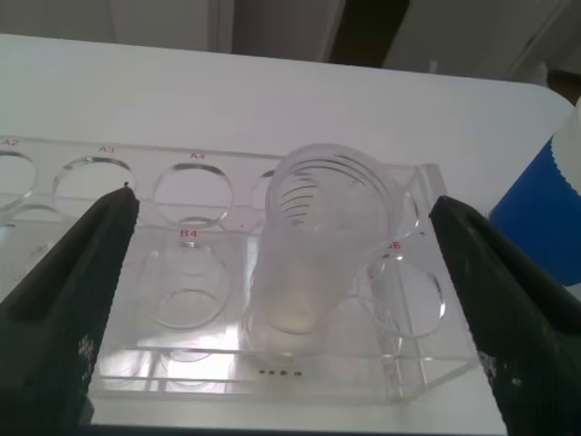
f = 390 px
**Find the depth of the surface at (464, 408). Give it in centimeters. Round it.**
19

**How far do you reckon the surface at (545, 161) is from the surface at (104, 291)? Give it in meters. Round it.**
0.20

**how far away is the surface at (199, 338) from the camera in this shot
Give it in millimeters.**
172

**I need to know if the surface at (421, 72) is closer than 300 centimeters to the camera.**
yes

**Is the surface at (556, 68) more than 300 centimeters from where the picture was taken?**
no

